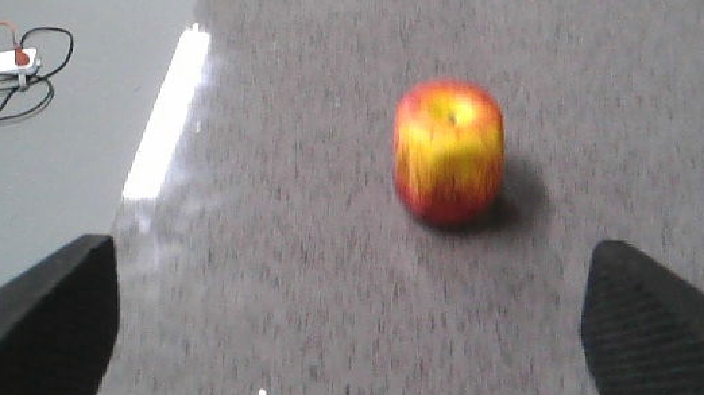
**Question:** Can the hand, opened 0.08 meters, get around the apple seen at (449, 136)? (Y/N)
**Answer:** Y

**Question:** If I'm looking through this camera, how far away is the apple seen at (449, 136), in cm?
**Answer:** It's roughly 35.3 centimeters from the lens.

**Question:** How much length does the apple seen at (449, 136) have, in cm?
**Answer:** My estimate is 8.5 centimeters.

